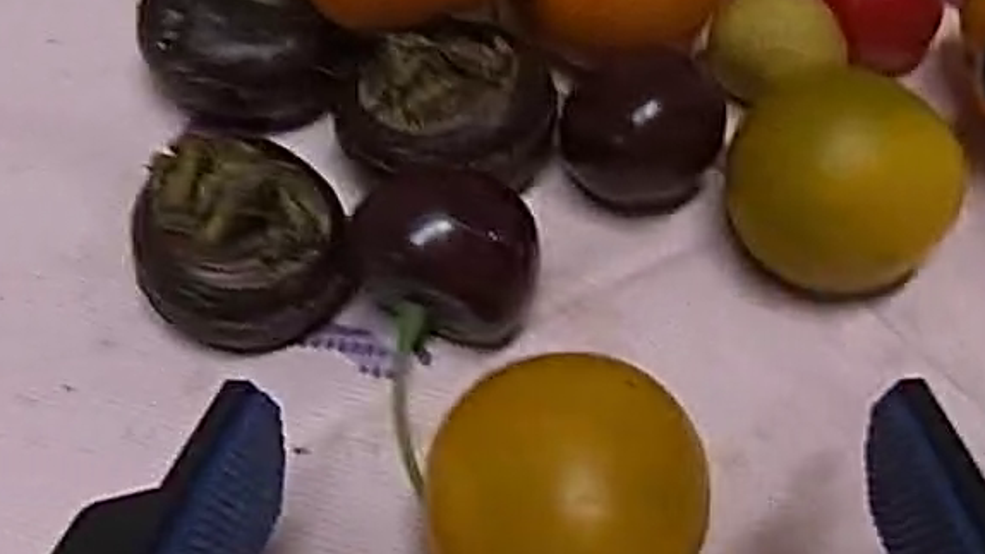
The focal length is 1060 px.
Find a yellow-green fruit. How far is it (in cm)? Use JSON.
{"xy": [843, 180], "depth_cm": 16.0}
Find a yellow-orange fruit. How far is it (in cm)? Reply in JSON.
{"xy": [568, 510], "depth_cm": 11.8}
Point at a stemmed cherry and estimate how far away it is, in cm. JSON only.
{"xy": [445, 252], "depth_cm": 15.1}
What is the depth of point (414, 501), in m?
0.146
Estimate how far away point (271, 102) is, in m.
0.180
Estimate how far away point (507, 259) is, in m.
0.155
